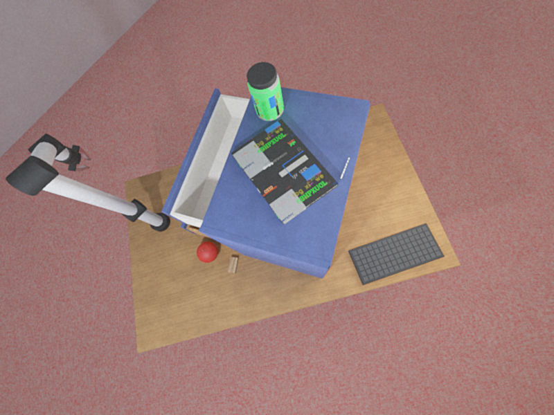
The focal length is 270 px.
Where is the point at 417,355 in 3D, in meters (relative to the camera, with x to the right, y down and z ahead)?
(0.851, 0.902, 1.620)

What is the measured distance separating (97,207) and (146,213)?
161.0 centimetres

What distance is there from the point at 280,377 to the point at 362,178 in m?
1.375

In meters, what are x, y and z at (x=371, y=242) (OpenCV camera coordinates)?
(0.347, 0.128, 0.979)

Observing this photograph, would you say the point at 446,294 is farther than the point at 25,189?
Yes

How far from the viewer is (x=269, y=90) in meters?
0.596

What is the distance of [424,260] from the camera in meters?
0.933

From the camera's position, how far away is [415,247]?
0.949 metres

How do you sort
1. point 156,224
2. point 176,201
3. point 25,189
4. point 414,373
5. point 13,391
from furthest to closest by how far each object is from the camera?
point 13,391 > point 414,373 > point 156,224 > point 176,201 > point 25,189

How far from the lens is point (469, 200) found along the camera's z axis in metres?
1.855

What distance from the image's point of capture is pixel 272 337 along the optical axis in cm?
175.8

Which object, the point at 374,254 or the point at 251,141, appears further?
the point at 374,254

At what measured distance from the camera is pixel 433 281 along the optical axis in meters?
1.732

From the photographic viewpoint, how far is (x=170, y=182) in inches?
46.61

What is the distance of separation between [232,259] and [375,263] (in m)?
0.528

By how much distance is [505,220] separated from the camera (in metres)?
1.784

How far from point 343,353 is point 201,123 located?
160.9cm

